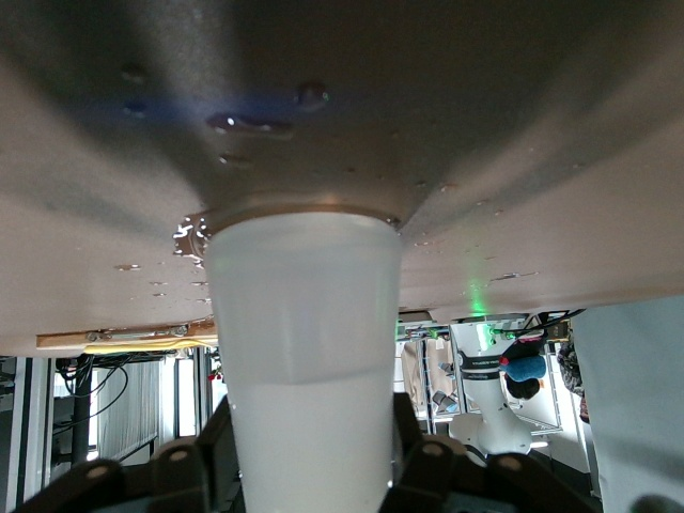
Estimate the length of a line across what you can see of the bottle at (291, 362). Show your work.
Physical size ≈ 5.5 cm
Edges: (222, 362), (393, 362)
Size in pixels = 393 - 222 = 171 px
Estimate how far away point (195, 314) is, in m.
0.41
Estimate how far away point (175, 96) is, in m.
0.06
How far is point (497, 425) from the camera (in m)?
1.11
